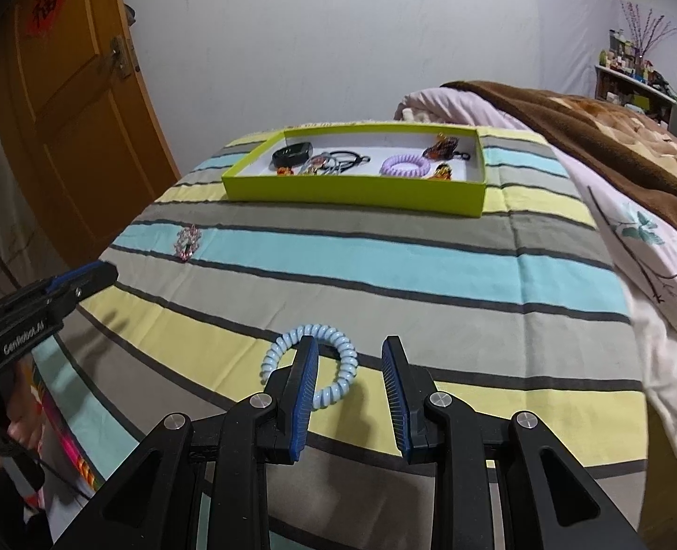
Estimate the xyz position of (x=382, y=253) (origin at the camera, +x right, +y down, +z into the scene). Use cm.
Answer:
(3.3, -1.6, 21.4)

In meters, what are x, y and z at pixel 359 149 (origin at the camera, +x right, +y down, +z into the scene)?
(0.028, -0.167, 0.360)

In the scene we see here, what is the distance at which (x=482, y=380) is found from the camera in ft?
0.436

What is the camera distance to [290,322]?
0.605 feet

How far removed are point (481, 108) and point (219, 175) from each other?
528mm

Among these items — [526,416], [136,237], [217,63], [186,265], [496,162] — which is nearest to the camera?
[526,416]

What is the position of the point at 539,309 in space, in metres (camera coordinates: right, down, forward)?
(0.128, 0.023, 0.151)

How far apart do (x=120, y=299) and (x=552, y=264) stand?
15.37 inches

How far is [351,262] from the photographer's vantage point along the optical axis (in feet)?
0.700

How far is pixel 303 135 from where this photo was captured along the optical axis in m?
0.385

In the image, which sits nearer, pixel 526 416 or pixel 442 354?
pixel 526 416

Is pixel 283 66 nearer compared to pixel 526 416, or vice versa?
pixel 526 416

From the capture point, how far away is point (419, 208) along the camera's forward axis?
0.239 meters

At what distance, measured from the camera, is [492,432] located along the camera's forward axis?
65 mm

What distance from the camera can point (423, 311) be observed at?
17.2 cm

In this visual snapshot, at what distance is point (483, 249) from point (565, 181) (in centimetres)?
18.2

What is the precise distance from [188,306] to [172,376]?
64 millimetres

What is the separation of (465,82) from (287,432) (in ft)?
2.609

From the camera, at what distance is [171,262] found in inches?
10.25

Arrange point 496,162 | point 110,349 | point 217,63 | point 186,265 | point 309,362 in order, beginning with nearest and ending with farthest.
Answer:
point 309,362
point 110,349
point 186,265
point 496,162
point 217,63

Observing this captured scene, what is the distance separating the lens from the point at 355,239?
23.0 centimetres

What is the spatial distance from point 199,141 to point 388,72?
0.963 metres

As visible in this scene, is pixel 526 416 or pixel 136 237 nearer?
pixel 526 416
